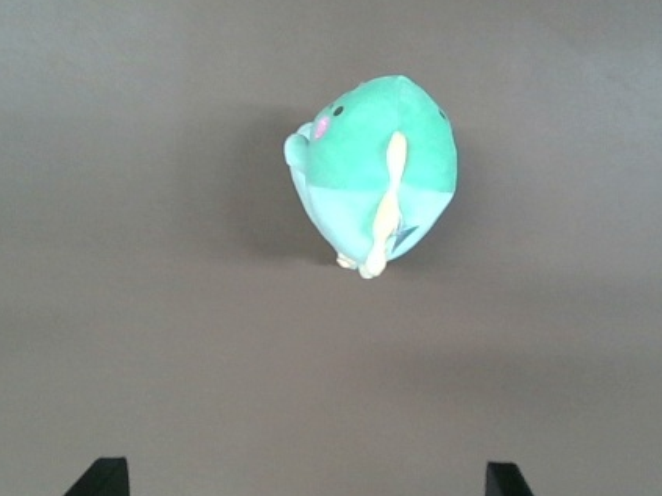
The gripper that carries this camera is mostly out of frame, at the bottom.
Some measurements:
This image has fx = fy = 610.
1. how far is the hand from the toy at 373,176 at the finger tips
Approx. 9.5 inches
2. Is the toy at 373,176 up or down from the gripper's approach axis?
Up
